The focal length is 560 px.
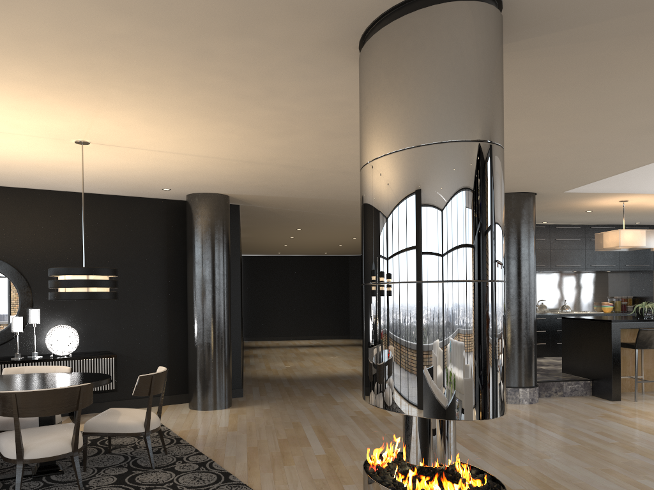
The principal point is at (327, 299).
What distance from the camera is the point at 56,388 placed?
155 inches

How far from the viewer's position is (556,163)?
5.68 meters

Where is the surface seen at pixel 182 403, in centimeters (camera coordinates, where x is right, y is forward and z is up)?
(-193, 756, -140)

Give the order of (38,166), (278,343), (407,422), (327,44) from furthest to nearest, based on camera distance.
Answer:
(278,343) > (38,166) > (327,44) > (407,422)

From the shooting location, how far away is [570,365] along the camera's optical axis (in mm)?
8328

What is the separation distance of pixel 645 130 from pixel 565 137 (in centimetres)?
60

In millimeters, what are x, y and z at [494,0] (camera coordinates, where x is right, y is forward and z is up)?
(733, 2474, 1309)

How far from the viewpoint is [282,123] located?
168 inches

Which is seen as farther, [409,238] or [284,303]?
[284,303]

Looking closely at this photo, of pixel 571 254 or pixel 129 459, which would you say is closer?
pixel 129 459

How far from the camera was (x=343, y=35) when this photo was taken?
283cm

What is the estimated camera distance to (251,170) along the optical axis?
585 centimetres

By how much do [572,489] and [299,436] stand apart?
2.64 meters

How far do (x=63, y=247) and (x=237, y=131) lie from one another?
352 cm

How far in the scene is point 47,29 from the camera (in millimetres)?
2727

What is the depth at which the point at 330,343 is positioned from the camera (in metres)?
16.8

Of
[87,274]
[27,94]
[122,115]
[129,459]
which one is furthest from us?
[129,459]

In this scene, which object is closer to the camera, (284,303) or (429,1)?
(429,1)

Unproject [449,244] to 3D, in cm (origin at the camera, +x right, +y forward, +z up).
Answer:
(52, 239, 23)

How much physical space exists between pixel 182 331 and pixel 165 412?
114 cm

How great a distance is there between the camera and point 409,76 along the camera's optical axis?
2.48m

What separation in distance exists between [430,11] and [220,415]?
213 inches

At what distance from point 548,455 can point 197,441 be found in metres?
3.29
